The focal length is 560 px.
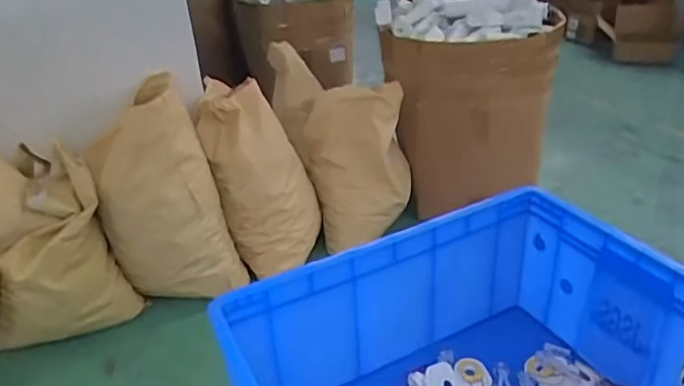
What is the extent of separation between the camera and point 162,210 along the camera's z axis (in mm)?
1544

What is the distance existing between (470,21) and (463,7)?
63mm

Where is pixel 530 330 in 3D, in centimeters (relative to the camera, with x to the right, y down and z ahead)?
(31.2, 22.8, 92.6)

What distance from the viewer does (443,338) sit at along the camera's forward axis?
2.915ft

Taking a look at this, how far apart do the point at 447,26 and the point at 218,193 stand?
0.819 meters

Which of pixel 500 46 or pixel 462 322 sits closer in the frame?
pixel 462 322

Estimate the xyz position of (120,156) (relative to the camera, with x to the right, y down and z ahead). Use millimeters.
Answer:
(-577, -95, 1458)

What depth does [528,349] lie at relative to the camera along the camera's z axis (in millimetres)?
929

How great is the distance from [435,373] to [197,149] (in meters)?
1.098

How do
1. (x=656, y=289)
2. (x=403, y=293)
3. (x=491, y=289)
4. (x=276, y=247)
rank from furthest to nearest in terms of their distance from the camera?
(x=276, y=247)
(x=491, y=289)
(x=403, y=293)
(x=656, y=289)

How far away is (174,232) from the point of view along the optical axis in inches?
62.43

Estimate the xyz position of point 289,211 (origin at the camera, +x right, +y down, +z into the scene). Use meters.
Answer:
(-0.159, 0.056, 1.698)

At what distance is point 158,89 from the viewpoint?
5.767ft

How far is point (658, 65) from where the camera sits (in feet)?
8.216

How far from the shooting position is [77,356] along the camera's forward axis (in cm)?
151.5

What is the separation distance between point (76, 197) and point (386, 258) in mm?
1128

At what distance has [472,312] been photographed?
900mm

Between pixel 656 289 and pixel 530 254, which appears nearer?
pixel 656 289

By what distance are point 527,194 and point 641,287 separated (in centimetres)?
19.4

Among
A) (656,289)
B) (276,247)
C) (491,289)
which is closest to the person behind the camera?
(656,289)

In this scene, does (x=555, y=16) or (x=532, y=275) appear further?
(x=555, y=16)

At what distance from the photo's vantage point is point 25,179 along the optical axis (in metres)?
1.600

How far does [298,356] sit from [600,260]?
430 mm
